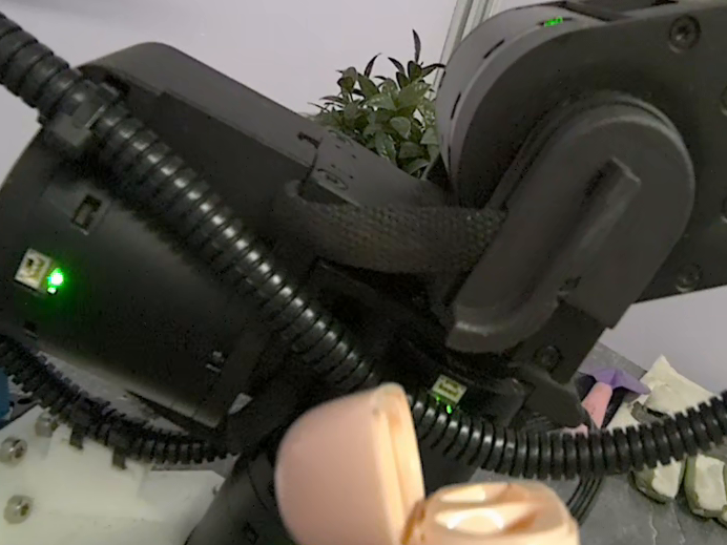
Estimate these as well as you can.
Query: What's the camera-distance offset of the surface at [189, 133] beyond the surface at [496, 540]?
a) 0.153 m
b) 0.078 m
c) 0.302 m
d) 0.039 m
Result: b)
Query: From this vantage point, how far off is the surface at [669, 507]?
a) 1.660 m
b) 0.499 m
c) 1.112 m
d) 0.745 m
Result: b)
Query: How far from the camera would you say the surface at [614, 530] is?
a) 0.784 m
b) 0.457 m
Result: b)
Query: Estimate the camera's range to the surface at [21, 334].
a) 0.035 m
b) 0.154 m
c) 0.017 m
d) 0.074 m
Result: b)
